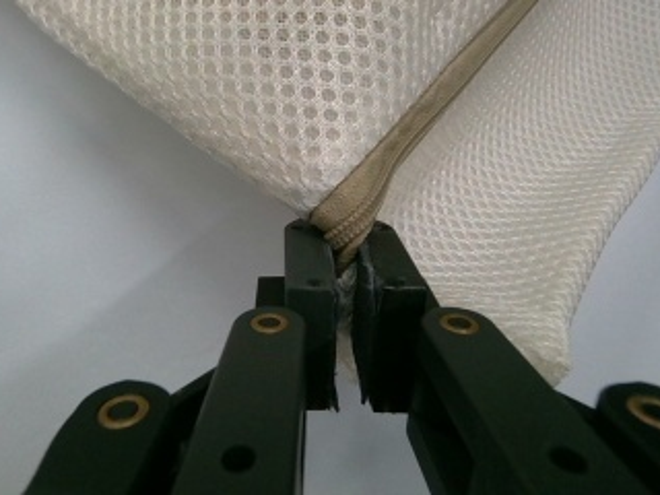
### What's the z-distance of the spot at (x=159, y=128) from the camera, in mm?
roughly 149mm

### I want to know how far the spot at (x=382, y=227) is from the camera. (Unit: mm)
roughly 107mm

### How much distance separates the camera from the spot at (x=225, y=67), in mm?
roughly 112mm

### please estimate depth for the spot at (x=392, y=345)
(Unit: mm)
roughly 83mm

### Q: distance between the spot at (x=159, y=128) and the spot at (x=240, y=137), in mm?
roughly 52mm

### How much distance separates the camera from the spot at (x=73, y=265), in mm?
roughly 126mm

